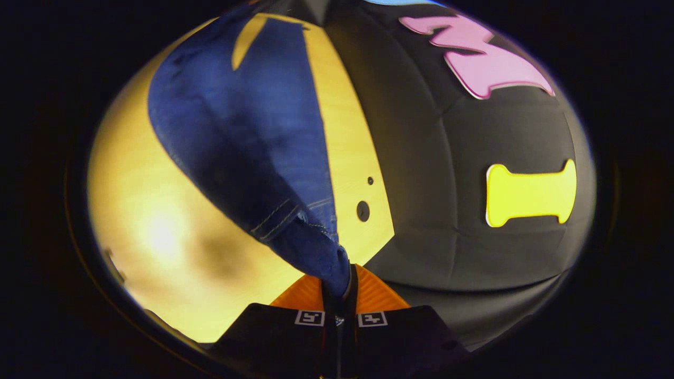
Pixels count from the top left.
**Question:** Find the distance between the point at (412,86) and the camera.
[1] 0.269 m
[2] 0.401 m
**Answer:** 1

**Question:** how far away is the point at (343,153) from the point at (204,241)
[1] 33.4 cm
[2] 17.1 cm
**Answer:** 1

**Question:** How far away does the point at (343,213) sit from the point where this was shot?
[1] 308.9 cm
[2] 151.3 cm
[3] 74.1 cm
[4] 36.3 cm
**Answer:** 4

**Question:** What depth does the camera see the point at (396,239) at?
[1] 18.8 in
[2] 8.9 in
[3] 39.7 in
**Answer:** 1

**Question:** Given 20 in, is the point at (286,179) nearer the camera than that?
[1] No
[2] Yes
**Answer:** 2

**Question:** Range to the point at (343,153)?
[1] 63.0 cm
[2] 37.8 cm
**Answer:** 2

